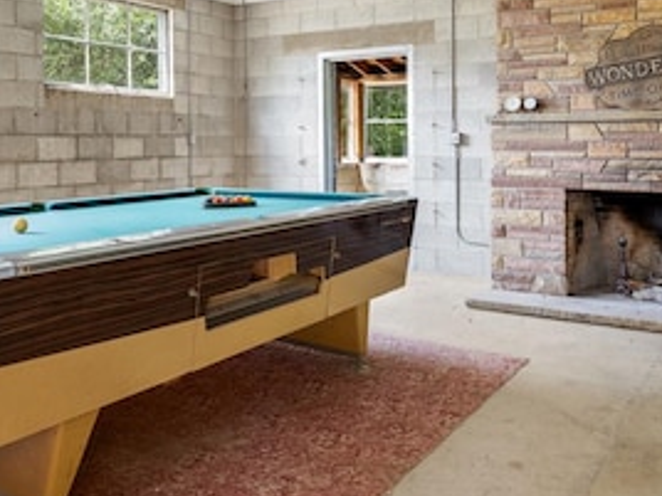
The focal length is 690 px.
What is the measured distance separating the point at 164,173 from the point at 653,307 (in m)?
3.74

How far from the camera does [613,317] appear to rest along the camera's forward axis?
14.8 feet

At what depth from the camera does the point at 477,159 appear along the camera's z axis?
229 inches

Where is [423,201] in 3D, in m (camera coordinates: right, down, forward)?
(0.75, -0.43, 6.04)

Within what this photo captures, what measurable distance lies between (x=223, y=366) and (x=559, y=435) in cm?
154

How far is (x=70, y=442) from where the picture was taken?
1.94m

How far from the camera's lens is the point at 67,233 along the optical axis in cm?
248

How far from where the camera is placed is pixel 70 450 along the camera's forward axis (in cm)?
195

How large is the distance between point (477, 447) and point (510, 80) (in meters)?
3.03

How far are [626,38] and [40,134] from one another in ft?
13.0

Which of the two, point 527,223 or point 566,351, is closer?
point 566,351

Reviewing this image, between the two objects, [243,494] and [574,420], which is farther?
[574,420]

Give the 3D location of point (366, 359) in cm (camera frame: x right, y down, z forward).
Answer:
(15, 54, 365)

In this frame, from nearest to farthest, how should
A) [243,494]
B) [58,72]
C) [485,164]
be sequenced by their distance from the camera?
[243,494] < [58,72] < [485,164]

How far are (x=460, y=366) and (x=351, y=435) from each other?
106 centimetres

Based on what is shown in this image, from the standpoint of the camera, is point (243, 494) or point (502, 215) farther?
point (502, 215)

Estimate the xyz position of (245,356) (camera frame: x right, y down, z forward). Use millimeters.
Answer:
(-468, 555, 3702)

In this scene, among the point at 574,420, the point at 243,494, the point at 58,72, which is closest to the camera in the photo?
the point at 243,494

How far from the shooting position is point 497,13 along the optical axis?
16.2 feet

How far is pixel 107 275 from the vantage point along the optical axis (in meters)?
1.89

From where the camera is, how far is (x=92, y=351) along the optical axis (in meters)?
1.87

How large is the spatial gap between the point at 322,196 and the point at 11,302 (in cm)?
231

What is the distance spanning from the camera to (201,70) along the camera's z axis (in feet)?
20.5
